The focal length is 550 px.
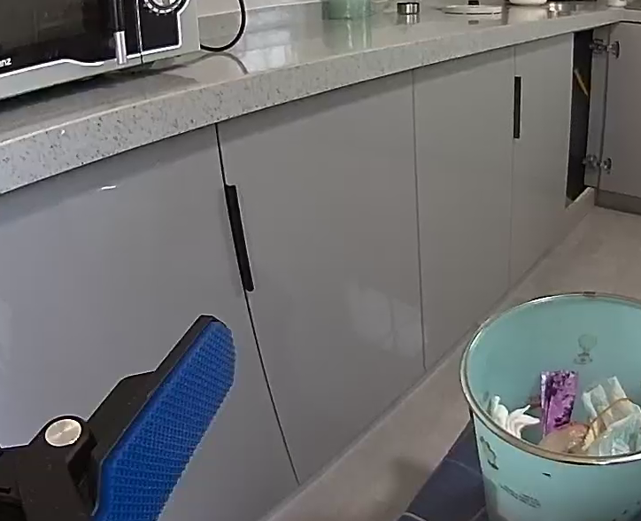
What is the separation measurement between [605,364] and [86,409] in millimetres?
584

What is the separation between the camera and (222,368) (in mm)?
118

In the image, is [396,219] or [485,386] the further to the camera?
[396,219]

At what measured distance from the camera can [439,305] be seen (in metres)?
1.156

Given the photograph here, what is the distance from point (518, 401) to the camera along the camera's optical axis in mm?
534

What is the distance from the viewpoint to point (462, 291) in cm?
122.0

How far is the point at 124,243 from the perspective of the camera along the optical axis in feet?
1.932

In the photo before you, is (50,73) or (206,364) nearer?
(206,364)

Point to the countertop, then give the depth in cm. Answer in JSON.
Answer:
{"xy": [281, 77], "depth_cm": 64.5}

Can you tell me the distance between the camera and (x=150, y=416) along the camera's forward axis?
0.090 metres

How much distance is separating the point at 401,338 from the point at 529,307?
59.0cm

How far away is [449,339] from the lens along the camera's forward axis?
1.239 m

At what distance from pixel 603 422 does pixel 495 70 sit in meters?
0.828

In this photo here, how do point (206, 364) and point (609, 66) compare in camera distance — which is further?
point (609, 66)

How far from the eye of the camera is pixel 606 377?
513 millimetres

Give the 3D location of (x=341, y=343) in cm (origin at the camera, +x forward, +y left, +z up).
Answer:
(93.7, -3.2, -14.2)

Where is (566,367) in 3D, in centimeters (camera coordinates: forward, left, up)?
(52.7, -24.9, -12.0)

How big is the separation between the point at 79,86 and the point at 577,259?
60.70 inches

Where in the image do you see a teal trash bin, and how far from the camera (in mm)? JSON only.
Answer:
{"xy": [568, 476], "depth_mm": 348}
